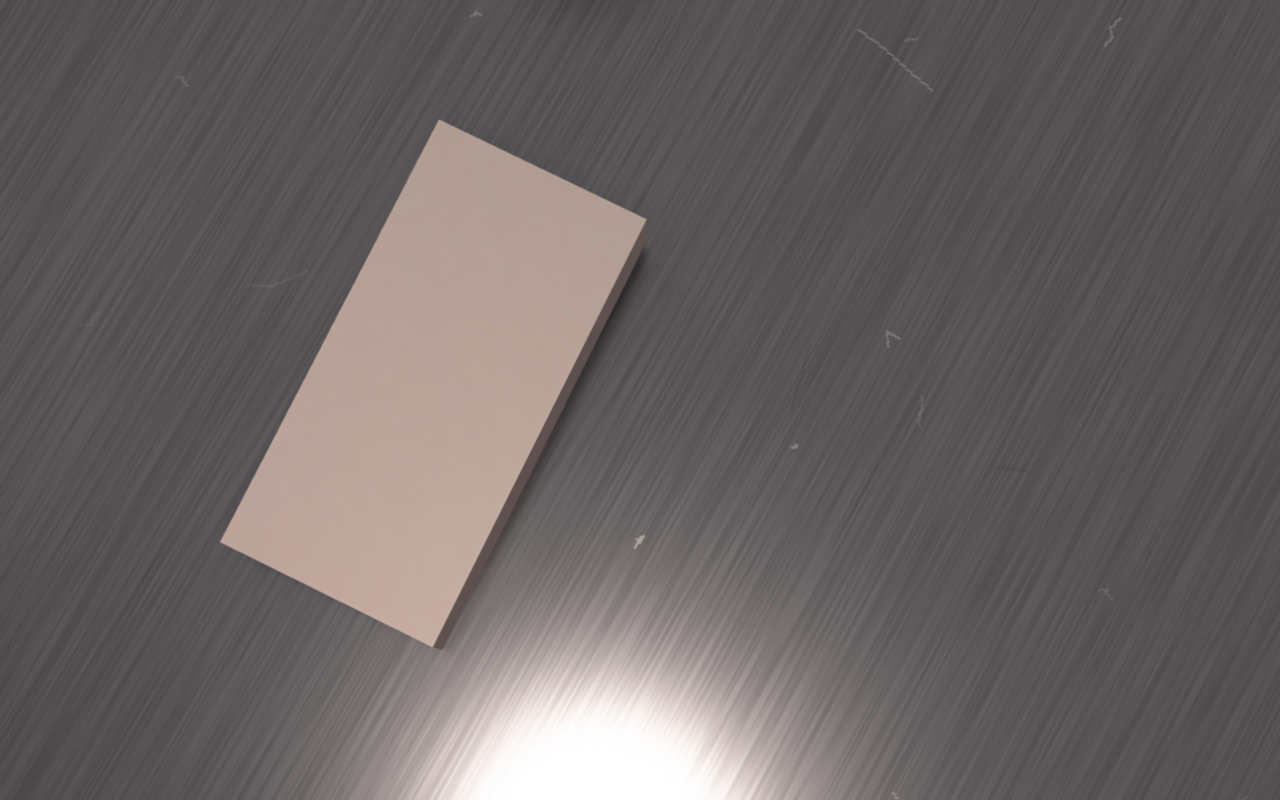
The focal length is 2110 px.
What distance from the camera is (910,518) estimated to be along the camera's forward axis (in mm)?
474

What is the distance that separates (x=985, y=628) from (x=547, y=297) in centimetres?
12.2

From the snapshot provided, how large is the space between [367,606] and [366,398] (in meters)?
0.044

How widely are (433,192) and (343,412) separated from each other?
0.051 meters

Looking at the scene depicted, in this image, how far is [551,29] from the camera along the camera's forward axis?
1.605 ft

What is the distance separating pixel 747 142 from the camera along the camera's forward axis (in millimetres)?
486

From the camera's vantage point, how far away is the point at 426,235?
0.456m

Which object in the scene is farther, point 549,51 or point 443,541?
point 549,51

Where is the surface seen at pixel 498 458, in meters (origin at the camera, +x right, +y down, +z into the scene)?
(-0.030, 0.012, 0.449)

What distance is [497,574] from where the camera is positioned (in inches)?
18.56

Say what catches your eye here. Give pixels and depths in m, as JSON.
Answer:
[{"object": "block", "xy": [438, 385], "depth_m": 0.451}]

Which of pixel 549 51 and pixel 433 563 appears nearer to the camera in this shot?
pixel 433 563

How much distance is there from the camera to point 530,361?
452 mm

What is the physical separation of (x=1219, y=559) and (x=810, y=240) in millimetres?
116

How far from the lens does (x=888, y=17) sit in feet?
1.609

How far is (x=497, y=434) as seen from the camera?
17.72 inches

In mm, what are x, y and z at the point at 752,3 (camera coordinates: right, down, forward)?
(26, -92, 491)
